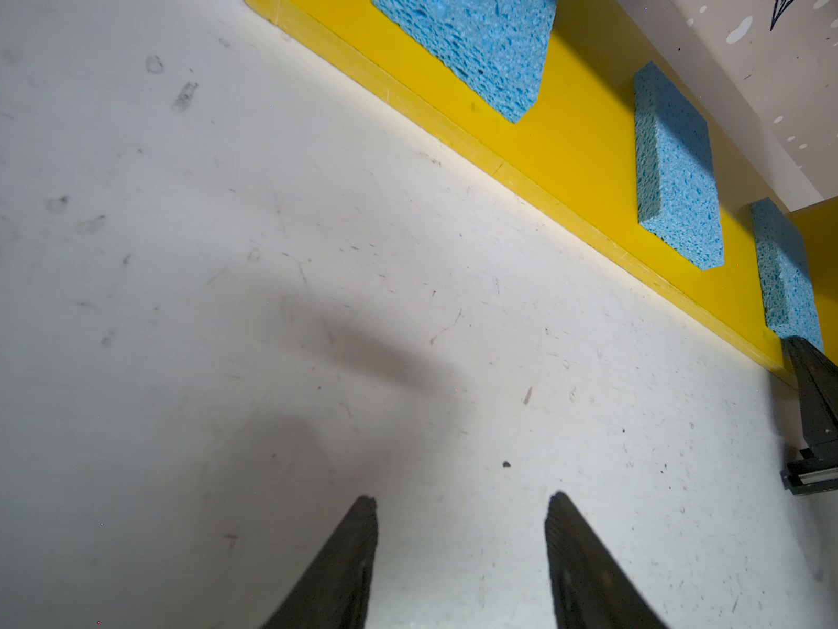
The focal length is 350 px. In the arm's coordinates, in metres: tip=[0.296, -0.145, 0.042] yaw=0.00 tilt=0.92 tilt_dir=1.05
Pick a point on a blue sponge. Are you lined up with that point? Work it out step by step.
Blue sponge: pixel (677, 188)
Going straight down, the gripper lands at: (409, 489)
Error right in the picture ≈ 0.161 m
Error up in the picture ≈ 0.151 m
Picture right, in the arm's axes = (cos(yaw), sin(yaw)) = (cos(0.00), sin(0.00)) = (1.000, 0.000)
Picture up, in the arm's axes = (-sin(yaw), cos(yaw)) = (0.000, 1.000)
Move = error right × picture right + error up × picture up = 0.161 × (1.000, 0.000) + 0.151 × (0.000, 1.000) = (0.161, 0.151) m
Goal = tip + move = (0.296, -0.145) + (0.161, 0.151) = (0.457, 0.006) m
Length of the move = √(0.161² + 0.151²) = 0.221 m
Lined up (within 0.02 m)? 0.221 ≥ 0.02, so no
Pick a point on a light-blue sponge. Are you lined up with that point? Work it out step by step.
Light-blue sponge: pixel (785, 278)
Going straight down, the gripper lands at: (409, 489)
Error right in the picture ≈ 0.324 m
Error up in the picture ≈ 0.129 m
Picture right, in the arm's axes = (cos(yaw), sin(yaw)) = (cos(0.00), sin(0.00)) = (1.000, 0.000)
Picture up, in the arm's axes = (-sin(yaw), cos(yaw)) = (0.000, 1.000)
Move = error right × picture right + error up × picture up = 0.324 × (1.000, 0.000) + 0.129 × (0.000, 1.000) = (0.324, 0.129) m
Goal = tip + move = (0.296, -0.145) + (0.324, 0.129) = (0.620, -0.016) m
Length of the move = √(0.324² + 0.129²) = 0.349 m
Lined up (within 0.02 m)? 0.349 ≥ 0.02, so no
